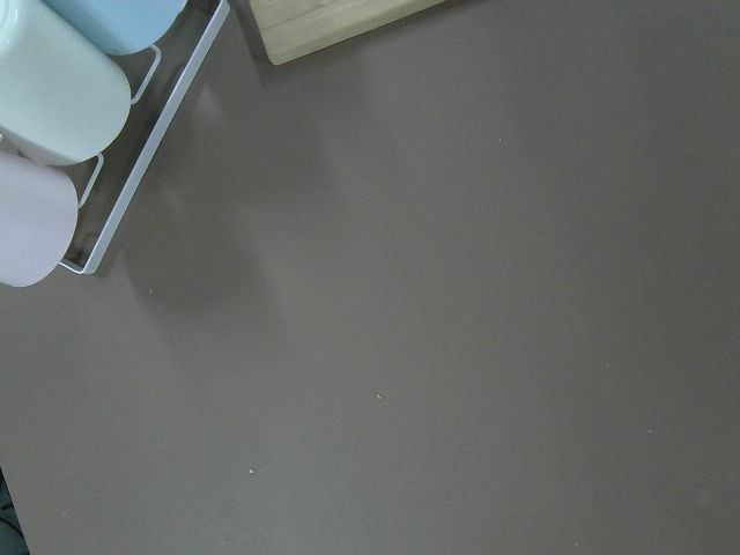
please estimate depth for the point at <20, 39>
(Unit: metres) Digits only.
Answer:
0.249
If you stretched a string from the point at <443, 212> straight to the point at <267, 320>, how long would it be, in metres? Digits only.
Answer:
0.150
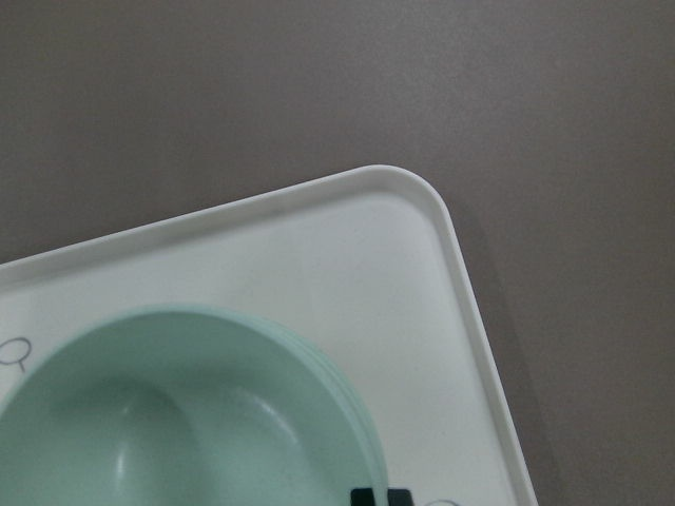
please estimate depth for the point at <53, 58>
(Unit: metres) Digits only.
Answer:
0.272
If you stretched a string from the point at <397, 292> straight to the point at <25, 111>, how long would it be, in metres? Digits only.
Answer:
0.226
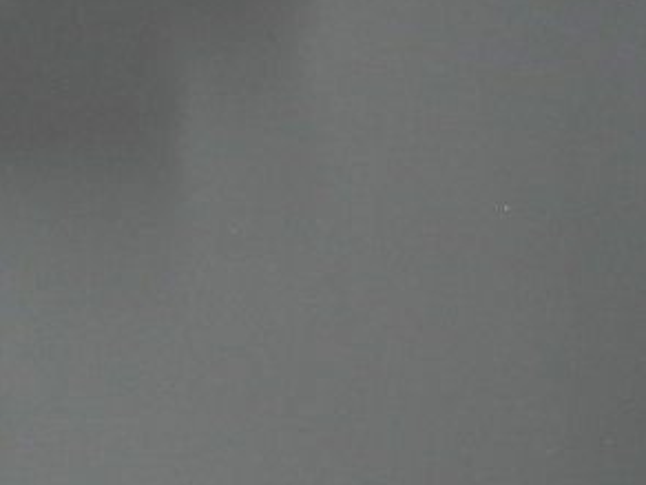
please estimate depth for the point at <627, 328>
(Unit: metres) Digits only.
Answer:
0.371
If you stretched a string from the point at <538, 138> straight to the point at <436, 444>, how long would it be, in metres? Digits only.
Answer:
0.119
